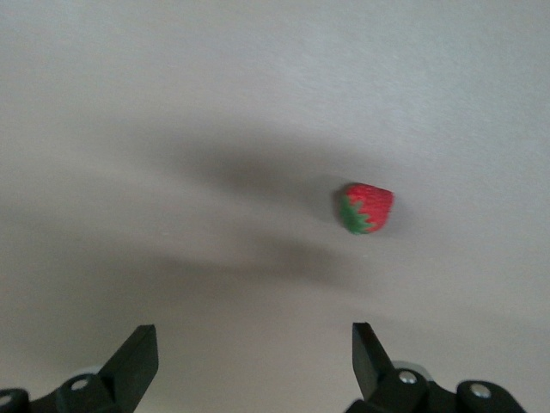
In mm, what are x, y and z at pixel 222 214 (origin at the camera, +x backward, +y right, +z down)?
(-241, -40, 5)

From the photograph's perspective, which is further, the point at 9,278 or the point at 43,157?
the point at 9,278

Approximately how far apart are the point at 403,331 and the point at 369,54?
0.193 meters

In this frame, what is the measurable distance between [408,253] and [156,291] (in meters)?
0.193

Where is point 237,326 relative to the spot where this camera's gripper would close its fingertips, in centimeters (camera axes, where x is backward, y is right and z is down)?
(-9.9, -2.0, 3.4)

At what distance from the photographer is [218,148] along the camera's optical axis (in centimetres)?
22.9

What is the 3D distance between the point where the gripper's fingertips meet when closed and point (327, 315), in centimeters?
10.1

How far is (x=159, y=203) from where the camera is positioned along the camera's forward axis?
0.244 meters

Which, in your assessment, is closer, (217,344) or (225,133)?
(225,133)

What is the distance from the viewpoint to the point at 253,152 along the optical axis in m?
0.226

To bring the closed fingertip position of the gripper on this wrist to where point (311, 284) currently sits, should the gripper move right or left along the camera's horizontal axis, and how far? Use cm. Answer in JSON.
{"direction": "right", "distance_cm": 3.6}

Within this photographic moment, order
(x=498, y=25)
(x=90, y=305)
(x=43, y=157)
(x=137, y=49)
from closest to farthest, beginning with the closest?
(x=498, y=25) → (x=137, y=49) → (x=43, y=157) → (x=90, y=305)

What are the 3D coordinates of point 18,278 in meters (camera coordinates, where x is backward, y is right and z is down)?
(-0.279, -0.219, 0.060)

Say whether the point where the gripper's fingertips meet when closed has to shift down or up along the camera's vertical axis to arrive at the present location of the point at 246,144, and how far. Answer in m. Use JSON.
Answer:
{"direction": "up", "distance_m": 0.103}

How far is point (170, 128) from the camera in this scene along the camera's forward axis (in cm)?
23.0

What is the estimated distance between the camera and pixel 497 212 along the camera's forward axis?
214mm

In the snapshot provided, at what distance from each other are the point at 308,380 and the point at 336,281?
9.1 cm

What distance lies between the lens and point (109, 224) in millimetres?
255

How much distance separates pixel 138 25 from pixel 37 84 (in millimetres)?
88

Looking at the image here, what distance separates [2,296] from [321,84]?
0.318 meters

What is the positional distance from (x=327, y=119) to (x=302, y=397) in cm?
22.1

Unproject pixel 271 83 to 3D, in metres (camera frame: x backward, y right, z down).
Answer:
(-0.213, -0.003, -0.080)

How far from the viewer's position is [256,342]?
0.264m

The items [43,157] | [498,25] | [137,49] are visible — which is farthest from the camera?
[43,157]

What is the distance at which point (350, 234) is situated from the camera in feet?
0.760

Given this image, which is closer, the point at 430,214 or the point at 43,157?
the point at 430,214

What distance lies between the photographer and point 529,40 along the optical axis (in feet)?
0.615
